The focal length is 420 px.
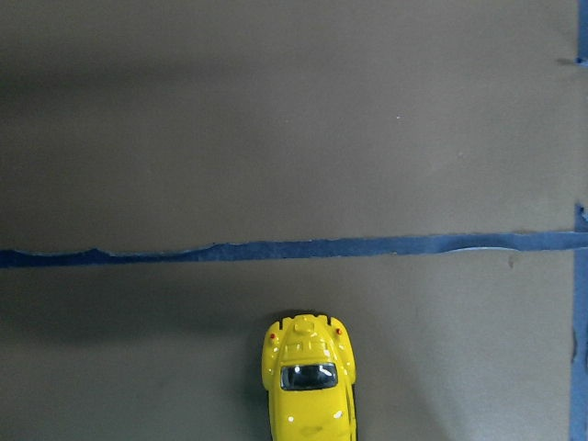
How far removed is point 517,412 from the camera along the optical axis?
0.23m

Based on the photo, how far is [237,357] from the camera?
230mm

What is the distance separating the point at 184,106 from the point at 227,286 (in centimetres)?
9.6

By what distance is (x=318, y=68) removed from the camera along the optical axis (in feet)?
0.70

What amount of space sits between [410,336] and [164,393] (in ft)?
0.45

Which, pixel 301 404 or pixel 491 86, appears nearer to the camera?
pixel 301 404

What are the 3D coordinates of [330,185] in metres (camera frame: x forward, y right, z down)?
(0.219, 0.018, -0.018)

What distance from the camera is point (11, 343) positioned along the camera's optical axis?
0.23m

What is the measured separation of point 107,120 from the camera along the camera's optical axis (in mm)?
217

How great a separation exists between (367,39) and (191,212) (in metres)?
0.12

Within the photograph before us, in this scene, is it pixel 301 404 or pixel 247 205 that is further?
pixel 247 205

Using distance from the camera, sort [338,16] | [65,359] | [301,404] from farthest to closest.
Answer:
[65,359]
[338,16]
[301,404]

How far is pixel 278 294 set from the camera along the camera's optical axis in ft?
0.74

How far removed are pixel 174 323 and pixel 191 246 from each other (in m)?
0.04

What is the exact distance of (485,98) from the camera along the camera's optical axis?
21.3cm

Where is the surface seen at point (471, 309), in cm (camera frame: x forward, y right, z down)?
(22.6, 9.4, 4.8)

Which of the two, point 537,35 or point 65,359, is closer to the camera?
point 537,35

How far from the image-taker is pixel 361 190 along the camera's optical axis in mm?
220

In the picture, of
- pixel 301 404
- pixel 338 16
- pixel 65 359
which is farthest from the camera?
pixel 65 359

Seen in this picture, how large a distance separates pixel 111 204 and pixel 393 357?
17.0 cm

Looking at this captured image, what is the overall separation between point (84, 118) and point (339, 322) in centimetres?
16.7

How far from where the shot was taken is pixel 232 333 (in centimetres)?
22.9

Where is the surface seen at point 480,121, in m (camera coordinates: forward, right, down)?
(0.215, 0.094, -0.049)
